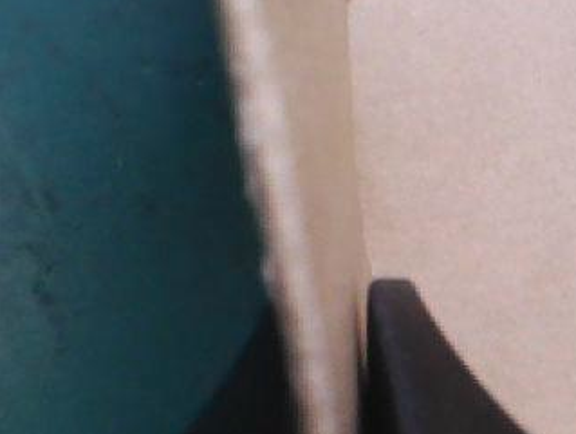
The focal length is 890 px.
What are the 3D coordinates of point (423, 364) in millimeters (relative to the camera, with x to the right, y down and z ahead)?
(14, 15, 94)

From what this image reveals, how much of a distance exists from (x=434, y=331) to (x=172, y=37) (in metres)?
0.081

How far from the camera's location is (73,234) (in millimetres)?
172

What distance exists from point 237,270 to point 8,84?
0.179 ft

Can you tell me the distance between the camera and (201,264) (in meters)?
0.175

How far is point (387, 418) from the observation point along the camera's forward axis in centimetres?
9.1

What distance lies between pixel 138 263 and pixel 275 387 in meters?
0.088

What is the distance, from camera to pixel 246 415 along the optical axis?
0.087 metres

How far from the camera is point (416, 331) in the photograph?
101 mm

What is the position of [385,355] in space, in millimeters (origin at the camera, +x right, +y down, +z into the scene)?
(10, 15, 97)

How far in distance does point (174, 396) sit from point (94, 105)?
62 millimetres

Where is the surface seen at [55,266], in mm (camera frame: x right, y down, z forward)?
(-44, 9, 175)

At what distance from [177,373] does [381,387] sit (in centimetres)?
9.6

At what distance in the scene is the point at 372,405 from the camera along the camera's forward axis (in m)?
0.106

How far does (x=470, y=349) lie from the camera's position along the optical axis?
173 millimetres

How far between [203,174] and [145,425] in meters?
0.055

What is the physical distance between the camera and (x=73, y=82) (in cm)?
16.1

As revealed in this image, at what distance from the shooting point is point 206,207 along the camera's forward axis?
0.558 feet
